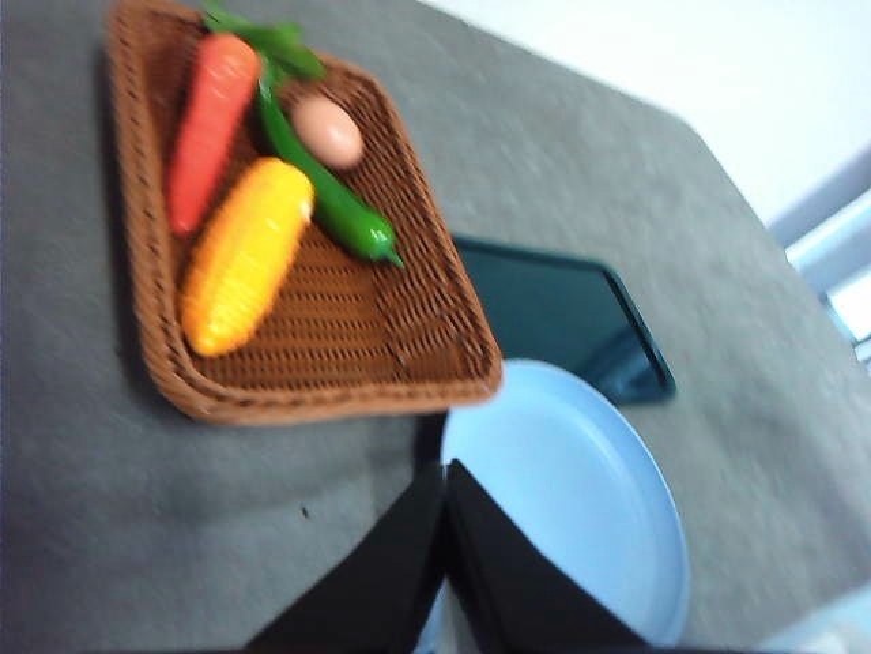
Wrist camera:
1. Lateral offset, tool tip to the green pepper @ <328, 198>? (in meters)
left 0.08
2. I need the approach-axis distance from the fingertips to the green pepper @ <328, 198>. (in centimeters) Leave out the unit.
31
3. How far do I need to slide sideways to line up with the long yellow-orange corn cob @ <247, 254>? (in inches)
left 4
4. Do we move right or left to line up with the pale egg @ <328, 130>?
left
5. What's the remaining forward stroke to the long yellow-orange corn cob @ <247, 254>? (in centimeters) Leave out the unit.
21
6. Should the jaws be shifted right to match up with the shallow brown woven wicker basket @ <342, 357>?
No
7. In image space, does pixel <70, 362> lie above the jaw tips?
Yes
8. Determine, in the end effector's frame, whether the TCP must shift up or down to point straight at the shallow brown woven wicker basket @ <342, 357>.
down
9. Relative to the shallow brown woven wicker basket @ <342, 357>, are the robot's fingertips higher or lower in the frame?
Lower
